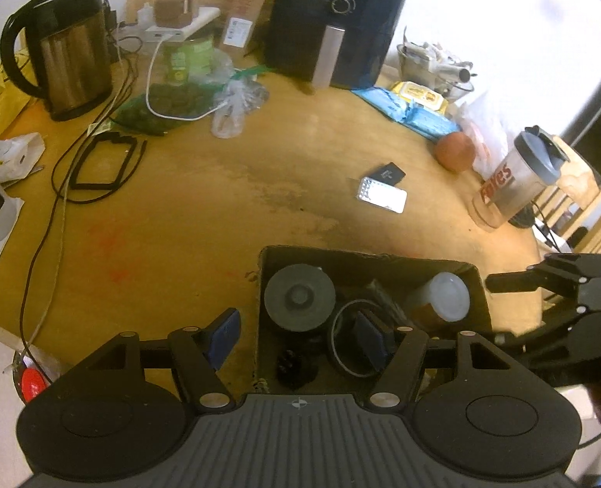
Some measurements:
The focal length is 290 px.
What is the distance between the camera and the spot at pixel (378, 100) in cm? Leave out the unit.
52.7

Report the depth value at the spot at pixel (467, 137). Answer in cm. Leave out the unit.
44.3

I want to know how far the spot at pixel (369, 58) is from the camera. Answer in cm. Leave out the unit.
48.1

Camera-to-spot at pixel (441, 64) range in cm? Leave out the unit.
48.4

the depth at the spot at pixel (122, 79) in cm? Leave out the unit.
44.9

